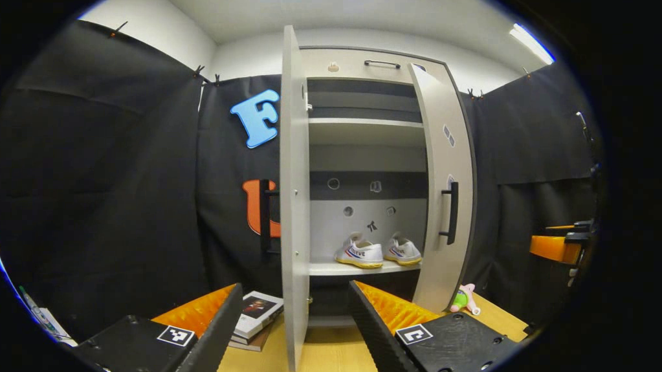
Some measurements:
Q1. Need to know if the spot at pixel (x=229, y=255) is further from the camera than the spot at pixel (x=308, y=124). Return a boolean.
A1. True

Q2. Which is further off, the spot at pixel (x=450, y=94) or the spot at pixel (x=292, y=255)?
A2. spot at pixel (x=450, y=94)

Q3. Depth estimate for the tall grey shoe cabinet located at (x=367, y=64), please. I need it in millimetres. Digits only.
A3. 521

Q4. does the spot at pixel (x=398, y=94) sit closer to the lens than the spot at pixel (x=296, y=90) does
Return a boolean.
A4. False

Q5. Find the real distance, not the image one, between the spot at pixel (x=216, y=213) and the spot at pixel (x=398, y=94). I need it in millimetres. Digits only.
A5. 954

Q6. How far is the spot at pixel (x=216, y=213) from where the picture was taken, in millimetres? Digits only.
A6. 860

